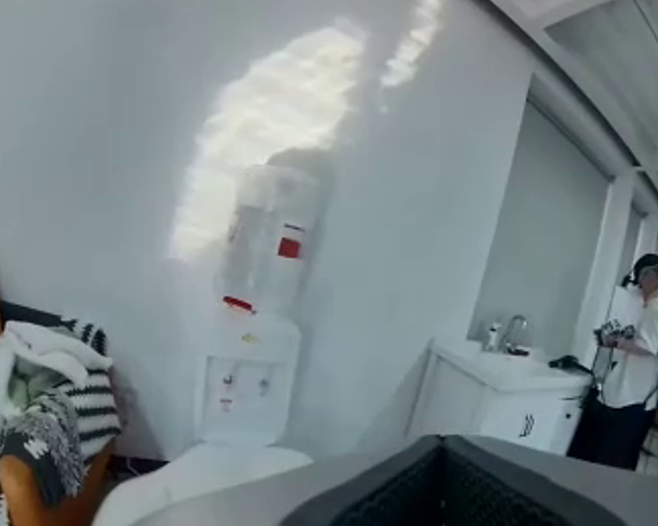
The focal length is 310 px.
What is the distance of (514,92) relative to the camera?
143.9 centimetres

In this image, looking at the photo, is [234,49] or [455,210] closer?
[234,49]

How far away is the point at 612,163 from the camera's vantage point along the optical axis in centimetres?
191.6

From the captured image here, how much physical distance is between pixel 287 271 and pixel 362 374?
67.1 cm

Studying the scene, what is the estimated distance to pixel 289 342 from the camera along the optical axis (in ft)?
3.16

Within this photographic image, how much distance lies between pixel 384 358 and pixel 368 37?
1467 mm

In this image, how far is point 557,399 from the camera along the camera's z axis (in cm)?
116.6

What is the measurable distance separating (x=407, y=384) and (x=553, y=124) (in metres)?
2.10

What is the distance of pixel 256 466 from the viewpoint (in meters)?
0.81

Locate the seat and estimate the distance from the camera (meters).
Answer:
(191, 472), 0.750 meters

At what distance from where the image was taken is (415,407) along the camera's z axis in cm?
145.5

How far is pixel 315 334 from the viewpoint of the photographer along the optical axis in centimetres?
130.5

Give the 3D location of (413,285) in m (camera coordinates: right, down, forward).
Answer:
(0.388, 0.104, 1.400)

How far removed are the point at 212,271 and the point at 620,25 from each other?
2499 millimetres

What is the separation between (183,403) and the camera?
3.891 ft

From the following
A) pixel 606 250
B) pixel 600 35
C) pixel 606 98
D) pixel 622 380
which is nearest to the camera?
pixel 622 380

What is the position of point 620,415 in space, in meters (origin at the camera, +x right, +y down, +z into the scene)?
(1.442, 0.801, 0.982)

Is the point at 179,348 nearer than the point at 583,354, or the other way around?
the point at 179,348
